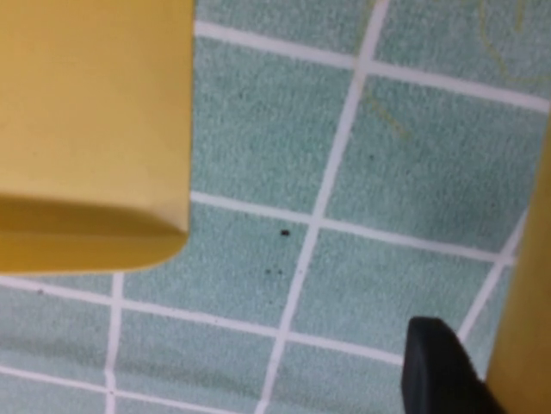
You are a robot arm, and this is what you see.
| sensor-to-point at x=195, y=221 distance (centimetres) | 13.2 |
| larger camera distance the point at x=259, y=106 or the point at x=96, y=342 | point at x=96, y=342 |
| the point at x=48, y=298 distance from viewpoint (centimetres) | 14.9 |
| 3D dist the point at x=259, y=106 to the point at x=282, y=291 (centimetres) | 5.3 |
